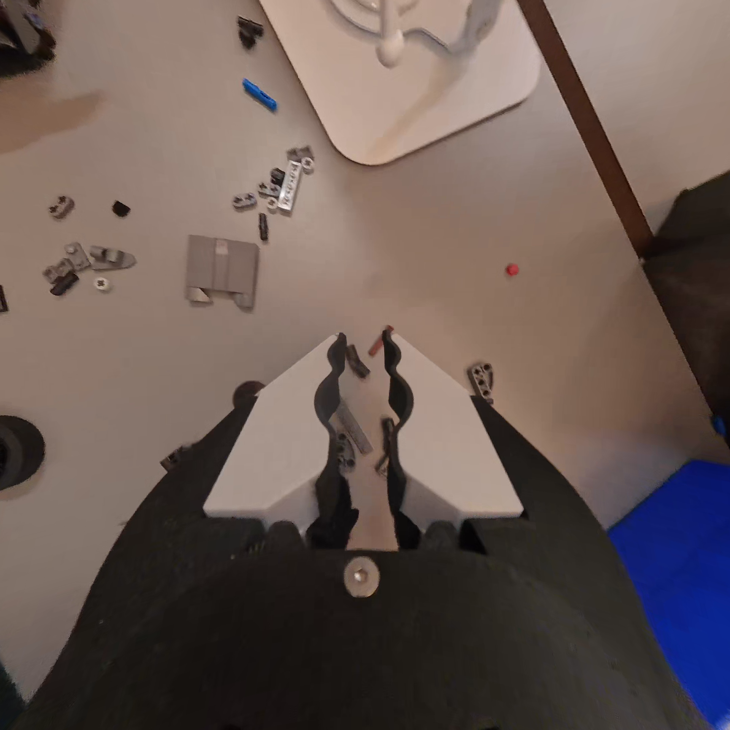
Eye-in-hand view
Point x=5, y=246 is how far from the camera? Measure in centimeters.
18.5 cm

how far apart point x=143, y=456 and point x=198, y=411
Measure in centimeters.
4.2 cm

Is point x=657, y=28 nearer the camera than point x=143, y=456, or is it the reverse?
point x=143, y=456

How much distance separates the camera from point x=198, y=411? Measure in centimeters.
19.7 cm

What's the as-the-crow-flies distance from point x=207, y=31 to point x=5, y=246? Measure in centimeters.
18.6 cm

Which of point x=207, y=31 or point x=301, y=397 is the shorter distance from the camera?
point x=301, y=397

